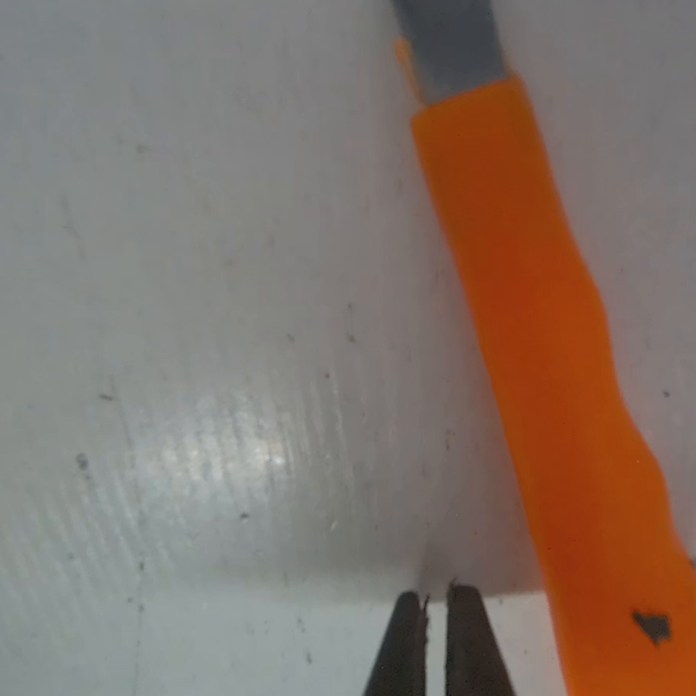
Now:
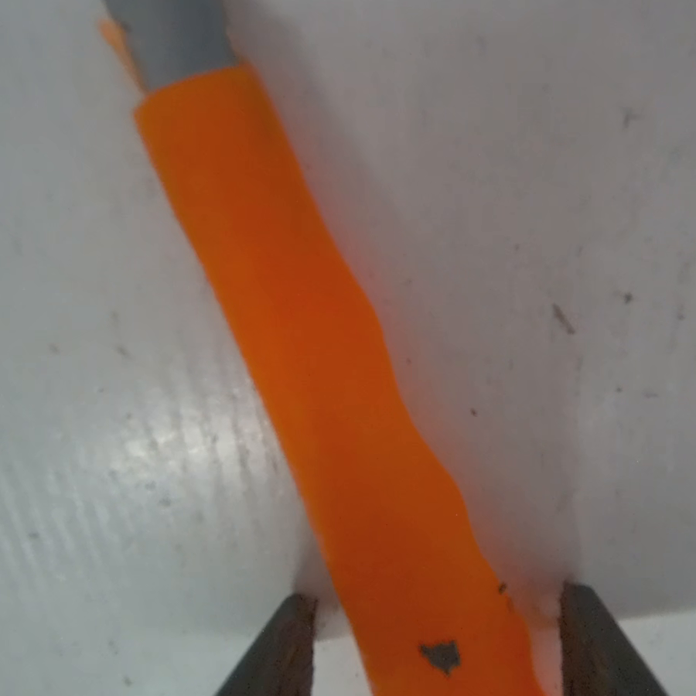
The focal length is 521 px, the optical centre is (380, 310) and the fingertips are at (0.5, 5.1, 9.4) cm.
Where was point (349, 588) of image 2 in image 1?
[558, 561]
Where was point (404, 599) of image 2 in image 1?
[616, 570]
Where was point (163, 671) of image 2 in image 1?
[343, 648]
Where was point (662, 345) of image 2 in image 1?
out of view
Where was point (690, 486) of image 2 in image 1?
out of view
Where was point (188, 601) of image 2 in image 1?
[377, 579]
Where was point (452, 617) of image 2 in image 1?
[659, 588]
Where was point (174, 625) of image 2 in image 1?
[361, 602]
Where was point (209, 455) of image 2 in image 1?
[416, 438]
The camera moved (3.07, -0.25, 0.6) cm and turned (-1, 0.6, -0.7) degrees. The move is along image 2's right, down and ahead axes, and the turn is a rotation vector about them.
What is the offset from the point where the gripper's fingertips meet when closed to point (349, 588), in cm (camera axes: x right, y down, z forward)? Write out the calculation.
Same point in image 1: (558, 561)
Lens distortion: small
With the camera's turn undone = (558, 561) rotated by (1, -0.6, 0.7) degrees = (548, 551)
Parallax in x = 548 - 349 = 199 px
Pixels from centre = 548 - 380 = 168 px
Depth = (focal length * move right - pixels from centre * move ahead) / parallax = (521 * 3.07 - 168 * 0.6) / 199 = (1599.47 - 100.8) / 199 = 1498.67 / 199 = 7.5 cm
Right of the camera ~ -0.5 cm
Down from the camera ~ 3.8 cm
Offset = (right, down, depth) - fingertips = (-0.5, 3.8, 7.5) - (0.5, 5.1, 9.4) = (-1.0, -1.3, -1.9) cm
Between the fingers? no
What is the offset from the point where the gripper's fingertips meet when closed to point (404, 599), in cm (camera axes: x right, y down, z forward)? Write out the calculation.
Same point in image 1: (616, 570)
Lens distortion: small
With the camera's turn undone = (616, 570) rotated by (1, -0.6, 0.7) degrees = (604, 560)
Parallax in x = 604 - 404 = 200 px
Pixels from centre = 604 - 380 = 224 px
Depth = (focal length * move right - pixels from centre * move ahead) / parallax = (521 * 3.07 - 224 * 0.6) / 200 = (1599.47 - 134.4) / 200 = 1465.07 / 200 = 7.3 cm
Right of the camera ~ 0.3 cm
Down from the camera ~ 3.8 cm
Offset = (right, down, depth) - fingertips = (0.3, 3.8, 7.3) - (0.5, 5.1, 9.4) = (-0.2, -1.3, -2.1) cm
Between the fingers? no
